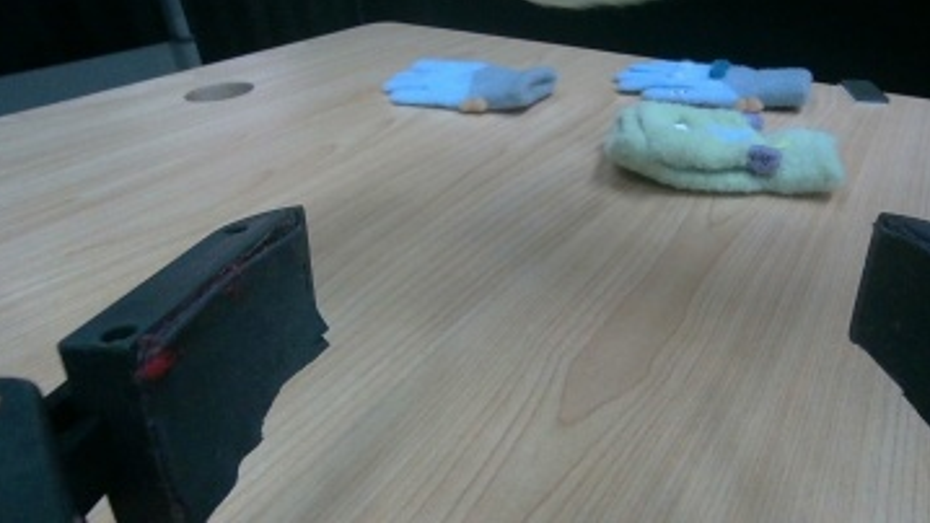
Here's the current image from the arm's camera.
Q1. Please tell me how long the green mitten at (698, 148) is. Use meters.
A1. around 0.111 m

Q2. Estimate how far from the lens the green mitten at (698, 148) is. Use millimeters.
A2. around 276 mm

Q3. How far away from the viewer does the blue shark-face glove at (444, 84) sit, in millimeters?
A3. around 412 mm

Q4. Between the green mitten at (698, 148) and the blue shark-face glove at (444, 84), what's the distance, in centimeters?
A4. around 20.9 cm

